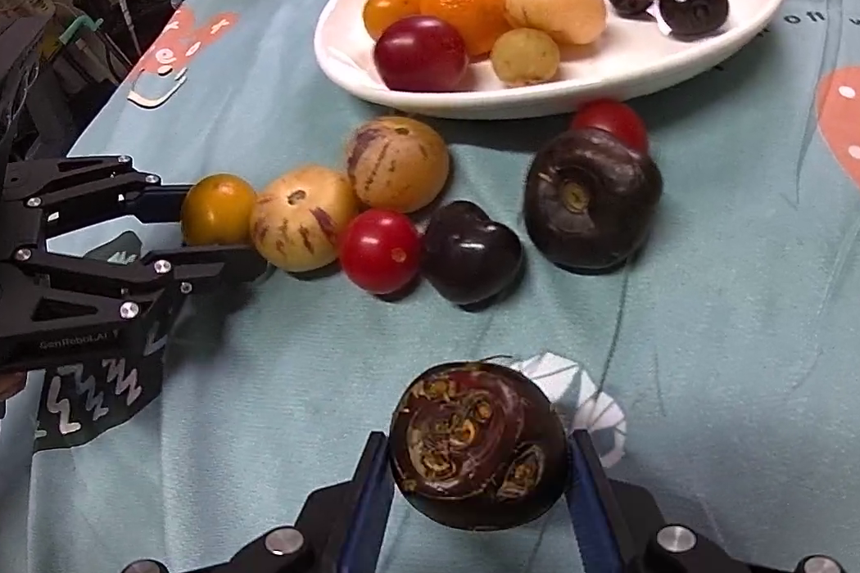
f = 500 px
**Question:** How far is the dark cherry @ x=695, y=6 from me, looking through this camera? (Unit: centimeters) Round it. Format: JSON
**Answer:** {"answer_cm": 17}

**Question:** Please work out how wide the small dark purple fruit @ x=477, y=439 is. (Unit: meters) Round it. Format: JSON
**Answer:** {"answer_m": 0.04}

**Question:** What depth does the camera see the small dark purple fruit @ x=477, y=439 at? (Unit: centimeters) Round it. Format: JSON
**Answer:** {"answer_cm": 10}

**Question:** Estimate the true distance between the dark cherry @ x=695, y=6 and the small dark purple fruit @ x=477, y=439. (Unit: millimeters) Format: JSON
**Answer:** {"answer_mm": 199}

